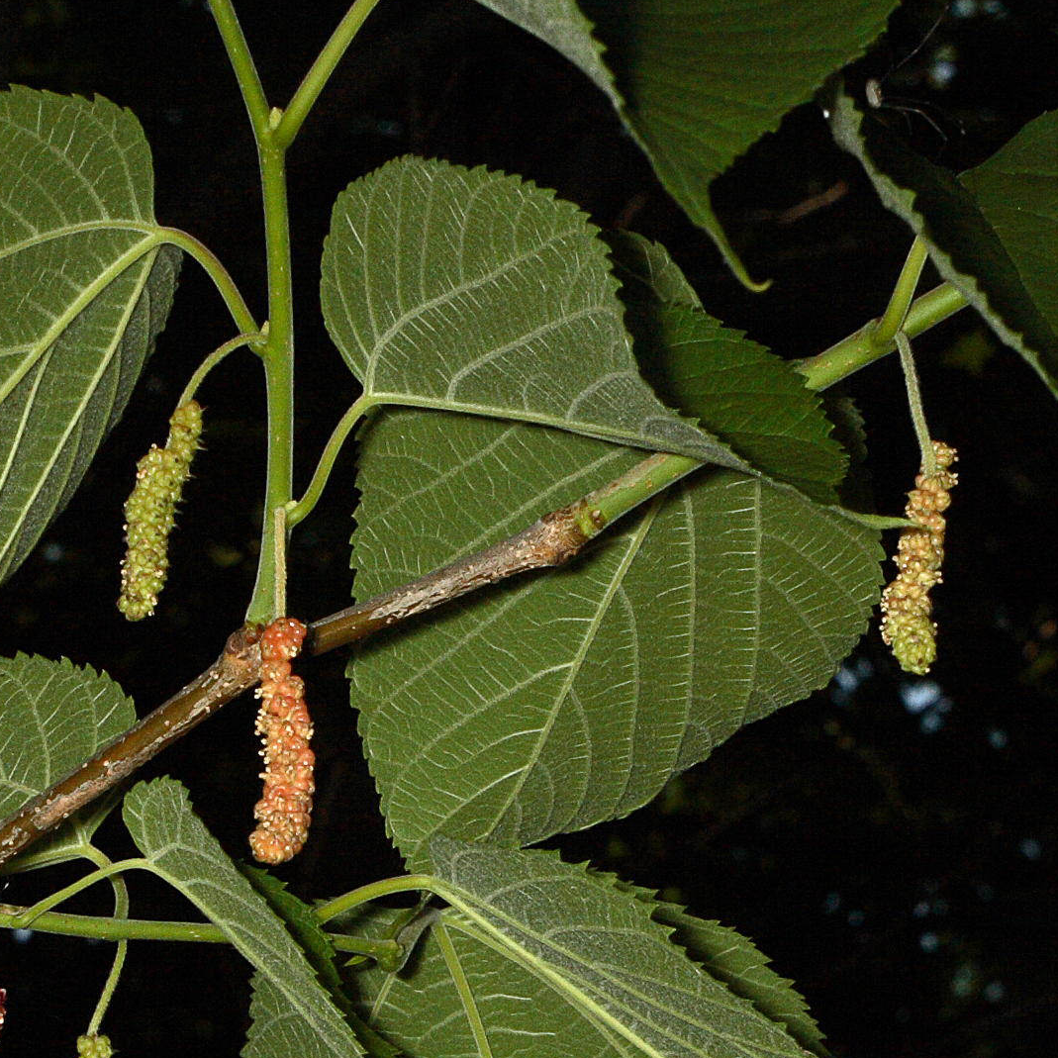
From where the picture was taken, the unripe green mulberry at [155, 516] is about 41.0 cm away.
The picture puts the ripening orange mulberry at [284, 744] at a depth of 36.3 cm.
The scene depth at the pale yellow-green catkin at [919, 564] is 36.5 cm.
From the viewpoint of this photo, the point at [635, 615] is 38.9 cm away.
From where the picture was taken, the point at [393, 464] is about 38.2 cm away.
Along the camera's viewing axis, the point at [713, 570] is 38.7 cm out.
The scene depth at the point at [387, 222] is 34.2 cm.
